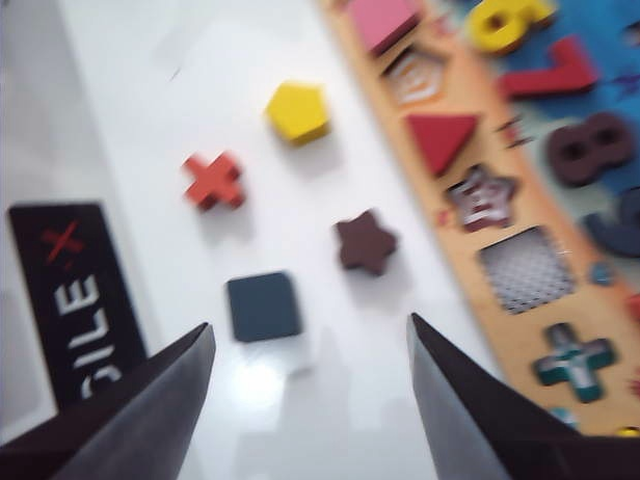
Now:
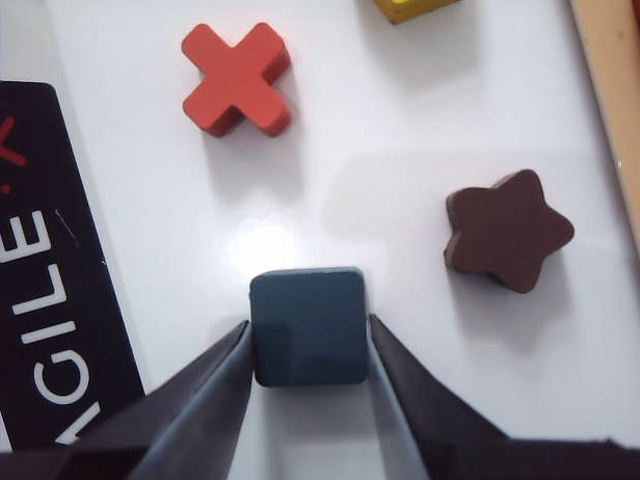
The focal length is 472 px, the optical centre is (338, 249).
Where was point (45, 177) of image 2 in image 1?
[96, 254]
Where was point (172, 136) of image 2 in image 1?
[179, 214]
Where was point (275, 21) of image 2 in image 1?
[234, 148]
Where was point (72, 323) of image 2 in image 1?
[111, 346]
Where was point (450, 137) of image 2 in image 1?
[332, 199]
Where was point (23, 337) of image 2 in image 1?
[76, 362]
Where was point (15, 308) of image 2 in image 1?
[70, 344]
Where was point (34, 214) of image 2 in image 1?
[89, 277]
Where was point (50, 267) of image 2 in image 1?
[98, 310]
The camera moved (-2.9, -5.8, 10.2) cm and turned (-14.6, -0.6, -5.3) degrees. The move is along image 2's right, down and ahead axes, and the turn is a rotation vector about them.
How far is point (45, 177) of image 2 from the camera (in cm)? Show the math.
Match in image 1: (96, 254)
Lens distortion: small
Without the rotation = (96, 254) rotated by (14.6, 0.6, 5.3) degrees = (100, 109)
Shift in y = 109 - 177 = -68 px
Pixels from centre = 109 - 249 = -140 px
Depth = (focal length * move down - pixels from centre * move ahead) / shift = (472 * (-5.8) - (-140) * 10.2) / (-68) = (-2737.6 - (-1428)) / (-68) = -1309.6 / (-68) = 19.3 cm
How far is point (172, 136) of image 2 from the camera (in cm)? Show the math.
Match in image 1: (179, 214)
Lens distortion: small
Without the rotation = (179, 214) rotated by (14.6, 0.6, 5.3) degrees = (185, 73)
Shift in y = 73 - 136 = -63 px
Pixels from centre = 73 - 249 = -176 px
Depth = (focal length * move down - pixels from centre * move ahead) / shift = (472 * (-5.8) - (-176) * 10.2) / (-63) = (-2737.6 - (-1795.2)) / (-63) = -942.4 / (-63) = 15.0 cm
